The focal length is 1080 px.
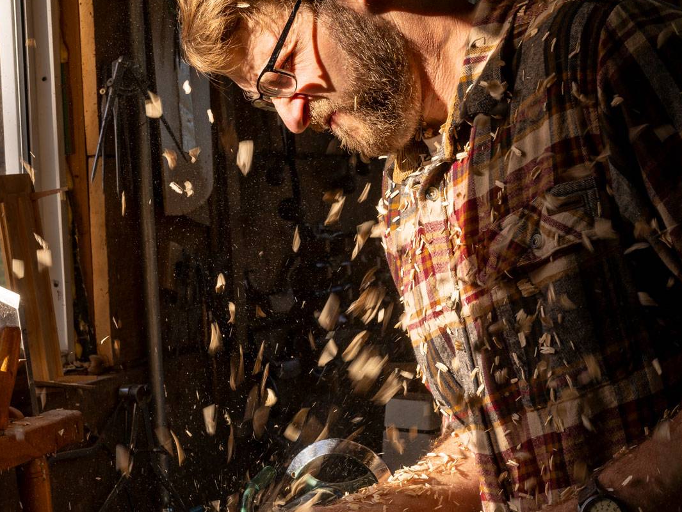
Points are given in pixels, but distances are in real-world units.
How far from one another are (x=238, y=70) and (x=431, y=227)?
44 centimetres

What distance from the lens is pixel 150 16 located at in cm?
274

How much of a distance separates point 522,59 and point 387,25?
0.28 metres

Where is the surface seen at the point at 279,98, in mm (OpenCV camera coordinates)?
(-93, -237, 1610)

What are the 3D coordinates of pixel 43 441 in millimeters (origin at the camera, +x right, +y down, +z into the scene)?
(-496, 309, 1790)

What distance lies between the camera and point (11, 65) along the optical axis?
2.54 m

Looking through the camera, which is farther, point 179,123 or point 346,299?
point 346,299

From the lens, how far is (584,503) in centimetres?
110

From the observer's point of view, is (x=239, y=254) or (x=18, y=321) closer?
(x=18, y=321)

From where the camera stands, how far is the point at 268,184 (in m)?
3.46

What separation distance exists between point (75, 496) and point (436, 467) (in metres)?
1.22

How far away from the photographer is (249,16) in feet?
5.08

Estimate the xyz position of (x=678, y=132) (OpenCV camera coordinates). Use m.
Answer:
(0.34, -0.12, 1.08)

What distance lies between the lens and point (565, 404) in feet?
3.96

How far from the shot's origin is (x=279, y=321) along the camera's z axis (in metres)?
3.44

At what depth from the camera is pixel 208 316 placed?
308 centimetres

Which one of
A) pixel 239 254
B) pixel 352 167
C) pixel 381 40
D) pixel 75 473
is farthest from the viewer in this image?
pixel 352 167

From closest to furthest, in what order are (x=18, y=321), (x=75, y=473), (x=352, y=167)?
(x=18, y=321)
(x=75, y=473)
(x=352, y=167)

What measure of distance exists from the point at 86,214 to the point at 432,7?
55.2 inches

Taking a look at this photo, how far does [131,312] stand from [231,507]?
0.65 meters

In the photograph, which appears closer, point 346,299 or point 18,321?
point 18,321

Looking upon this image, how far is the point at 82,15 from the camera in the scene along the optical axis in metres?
2.58

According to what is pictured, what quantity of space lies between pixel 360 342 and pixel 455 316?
2.19 meters
